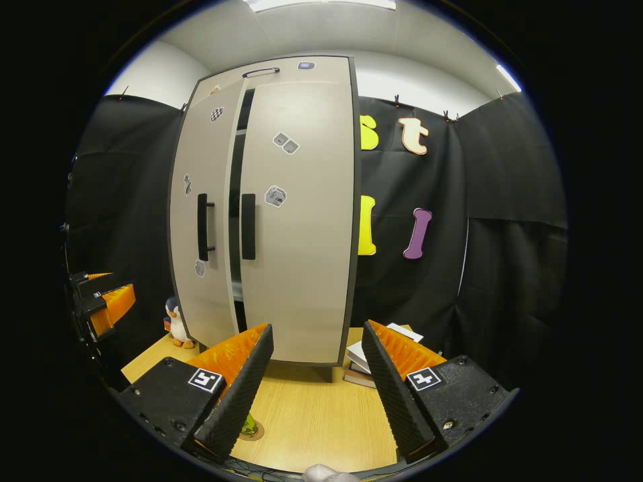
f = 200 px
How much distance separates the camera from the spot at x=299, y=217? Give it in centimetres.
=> ~41.2 centimetres
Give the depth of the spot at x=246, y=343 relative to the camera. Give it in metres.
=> ~0.108 metres
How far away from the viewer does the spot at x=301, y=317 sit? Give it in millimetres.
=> ~441 millimetres
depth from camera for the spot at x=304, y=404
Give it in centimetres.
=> ~36.2 centimetres
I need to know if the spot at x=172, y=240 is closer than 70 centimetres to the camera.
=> yes
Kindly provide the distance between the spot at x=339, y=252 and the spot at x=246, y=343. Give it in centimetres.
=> ~32.9 centimetres
